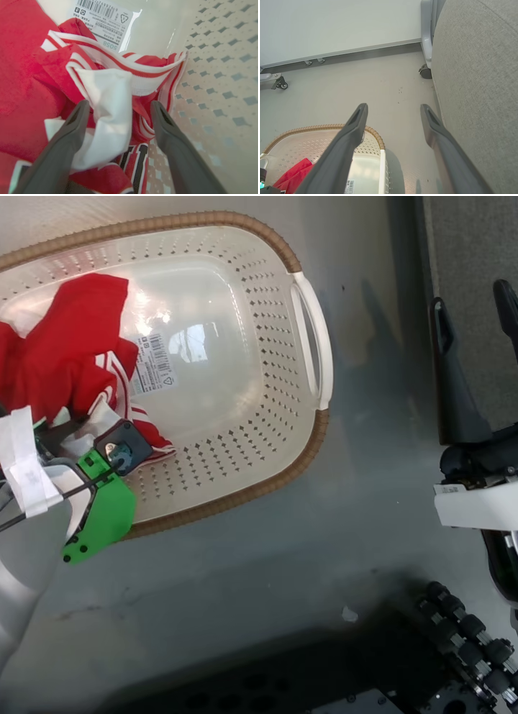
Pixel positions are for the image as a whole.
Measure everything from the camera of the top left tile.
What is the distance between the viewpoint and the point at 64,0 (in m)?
0.157

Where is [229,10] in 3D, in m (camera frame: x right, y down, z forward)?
(0.088, -0.076, 0.139)

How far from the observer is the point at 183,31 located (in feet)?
0.594

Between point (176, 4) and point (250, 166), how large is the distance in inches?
6.60

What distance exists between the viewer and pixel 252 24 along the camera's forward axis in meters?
0.115

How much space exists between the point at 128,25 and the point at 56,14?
0.077m

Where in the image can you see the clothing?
(14, 83)

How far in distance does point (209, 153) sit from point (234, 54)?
7.6 cm

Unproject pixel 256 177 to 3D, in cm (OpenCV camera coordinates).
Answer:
(6.8, 4.3, 8.4)

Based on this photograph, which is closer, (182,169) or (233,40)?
(182,169)

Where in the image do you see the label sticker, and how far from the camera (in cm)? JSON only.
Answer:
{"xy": [106, 16], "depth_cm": 16.8}

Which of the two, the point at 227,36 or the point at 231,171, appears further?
the point at 227,36

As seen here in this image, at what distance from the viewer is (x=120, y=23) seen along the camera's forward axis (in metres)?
0.171

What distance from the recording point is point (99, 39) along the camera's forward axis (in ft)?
0.556

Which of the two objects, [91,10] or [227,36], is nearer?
[227,36]

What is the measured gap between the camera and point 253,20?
11.5 cm

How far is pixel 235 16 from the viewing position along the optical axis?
0.430 feet

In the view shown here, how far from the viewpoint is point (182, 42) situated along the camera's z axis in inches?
7.17

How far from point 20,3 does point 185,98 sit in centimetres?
17.9
